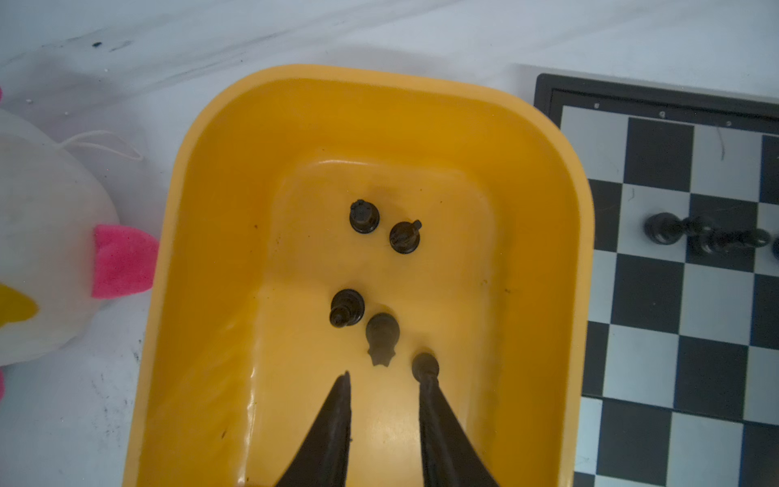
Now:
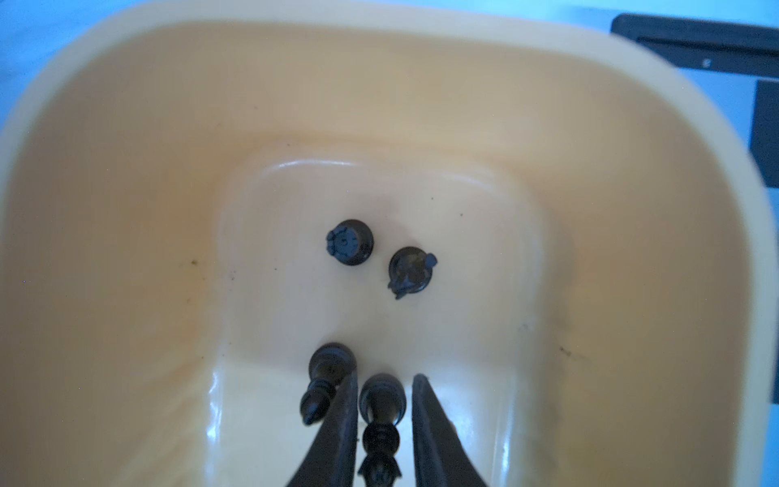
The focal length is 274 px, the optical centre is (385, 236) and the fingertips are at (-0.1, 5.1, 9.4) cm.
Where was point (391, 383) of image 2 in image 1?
[387, 317]
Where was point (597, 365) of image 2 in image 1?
[523, 293]
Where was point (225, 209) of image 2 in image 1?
[277, 192]
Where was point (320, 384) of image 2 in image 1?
[344, 305]
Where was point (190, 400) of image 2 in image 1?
[242, 324]
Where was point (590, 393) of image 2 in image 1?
[520, 313]
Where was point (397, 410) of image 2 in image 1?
[393, 332]
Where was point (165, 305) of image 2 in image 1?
[237, 252]
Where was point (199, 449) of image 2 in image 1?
[246, 361]
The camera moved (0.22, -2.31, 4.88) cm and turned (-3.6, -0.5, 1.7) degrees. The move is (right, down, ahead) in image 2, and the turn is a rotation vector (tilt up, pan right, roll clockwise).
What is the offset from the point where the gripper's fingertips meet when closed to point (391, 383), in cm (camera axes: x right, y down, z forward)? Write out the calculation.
Match in image 1: (387, 317)
Lens distortion: small
Without the rotation = (387, 317) rotated by (3.6, 0.5, -1.7) degrees = (391, 298)
Shift in y = 298 - 383 = -85 px
Pixels from centre = 298 - 236 = 62 px
Depth = (focal length * move down - pixels from centre * move ahead) / shift = (274 * (-2.31) - 62 * 4.88) / (-85) = (-632.94 - 302.56) / (-85) = -935.5 / (-85) = 11.0 cm
Right of the camera ~ 0.2 cm
Down from the camera ~ 5.5 cm
From the fingertips = (right, down, depth) - fingertips = (0.2, 5.5, 11.0) - (-0.1, 5.1, 9.4) = (0.3, 0.4, 1.6) cm
Between the fingers? maybe
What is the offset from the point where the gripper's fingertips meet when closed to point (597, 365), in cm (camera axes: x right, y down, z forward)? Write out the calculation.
Match in image 1: (523, 293)
Lens distortion: small
Without the rotation = (523, 293) rotated by (3.6, 0.5, -1.7) degrees = (526, 271)
Shift in y = 271 - 365 = -94 px
Pixels from centre = 271 - 236 = 35 px
Depth = (focal length * move down - pixels from centre * move ahead) / shift = (274 * (-2.31) - 35 * 4.88) / (-94) = (-632.94 - 170.8) / (-94) = -803.74 / (-94) = 8.6 cm
Right of the camera ~ 6.6 cm
Down from the camera ~ 3.8 cm
From the fingertips = (right, down, depth) - fingertips = (6.6, 3.8, 8.6) - (-0.1, 5.1, 9.4) = (6.7, -1.3, -0.8) cm
Between the fingers? no
